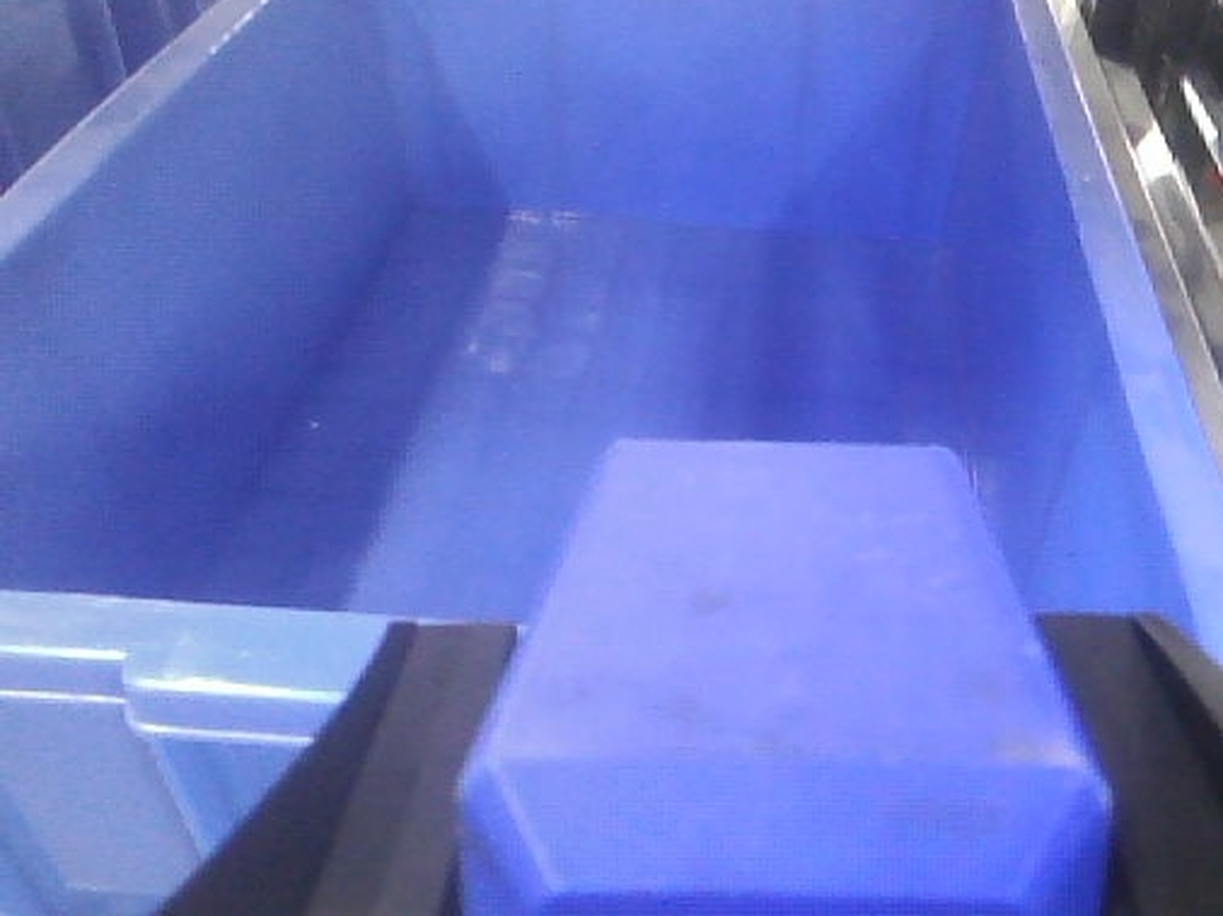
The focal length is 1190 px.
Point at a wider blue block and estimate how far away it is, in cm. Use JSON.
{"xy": [781, 757], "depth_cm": 7.0}
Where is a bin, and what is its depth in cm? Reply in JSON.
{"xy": [61, 64], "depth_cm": 58.6}
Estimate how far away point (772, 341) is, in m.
0.617
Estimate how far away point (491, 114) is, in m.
0.668
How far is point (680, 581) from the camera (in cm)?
9.0
